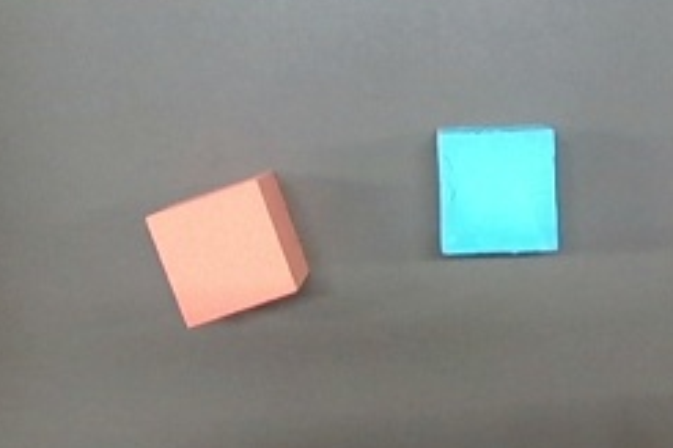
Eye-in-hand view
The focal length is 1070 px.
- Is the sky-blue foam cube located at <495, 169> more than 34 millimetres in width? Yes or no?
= Yes.
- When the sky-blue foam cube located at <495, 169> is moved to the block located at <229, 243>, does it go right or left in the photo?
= left
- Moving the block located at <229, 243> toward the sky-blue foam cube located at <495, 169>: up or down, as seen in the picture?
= up
